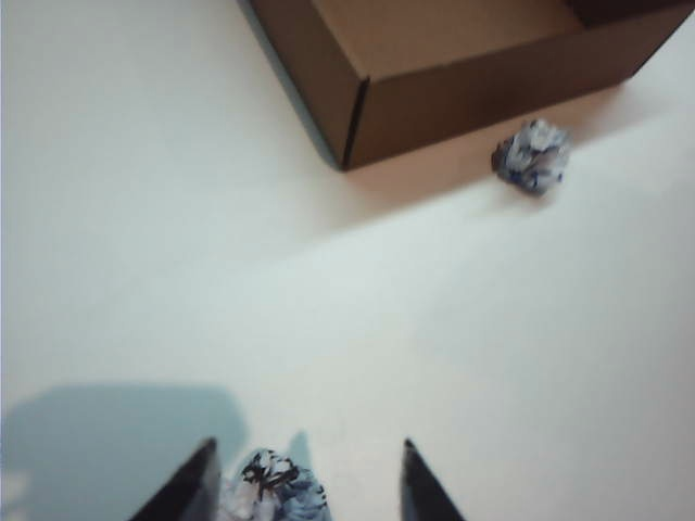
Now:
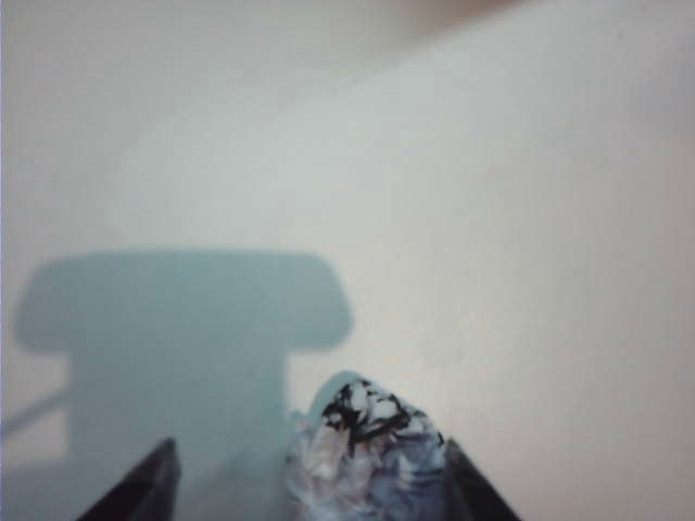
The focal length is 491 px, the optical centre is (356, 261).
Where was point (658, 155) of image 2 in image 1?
[472, 310]
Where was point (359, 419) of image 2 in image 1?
[265, 473]
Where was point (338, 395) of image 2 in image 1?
[252, 460]
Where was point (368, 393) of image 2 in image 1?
[271, 457]
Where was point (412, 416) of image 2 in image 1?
[300, 471]
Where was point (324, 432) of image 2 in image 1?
[242, 485]
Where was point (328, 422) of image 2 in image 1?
[245, 478]
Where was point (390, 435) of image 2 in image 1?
[285, 484]
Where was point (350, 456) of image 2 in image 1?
[259, 500]
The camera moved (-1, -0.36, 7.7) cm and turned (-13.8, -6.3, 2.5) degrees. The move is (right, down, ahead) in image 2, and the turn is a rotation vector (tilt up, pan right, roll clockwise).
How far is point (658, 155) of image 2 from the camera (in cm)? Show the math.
Match in image 1: (472, 310)
Lens distortion: small
Without the rotation = (472, 310) rotated by (13.8, 6.3, -2.5) degrees = (531, 184)
Disparity in x = 531 - 658 = -127 px
Pixels from centre = 531 - 356 = 175 px
Depth = (focal length * move right - pixels from centre * move ahead) / disparity = (491 * (-1) - 175 * 7.7) / (-127) = (-491 - 1347.5) / (-127) = -1838.5 / (-127) = 14.5 cm
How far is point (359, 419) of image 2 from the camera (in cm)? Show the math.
Match in image 1: (265, 473)
Lens distortion: small
Without the rotation = (265, 473) rotated by (13.8, 6.3, -2.5) degrees = (331, 344)
Disparity in y = 344 - 419 = -75 px
Pixels from centre = 344 - 261 = 83 px
Depth = (focal length * move down - pixels from centre * move ahead) / disparity = (491 * (-0.36) - 83 * 7.7) / (-75) = (-176.76 - 639.1) / (-75) = -815.86 / (-75) = 10.9 cm
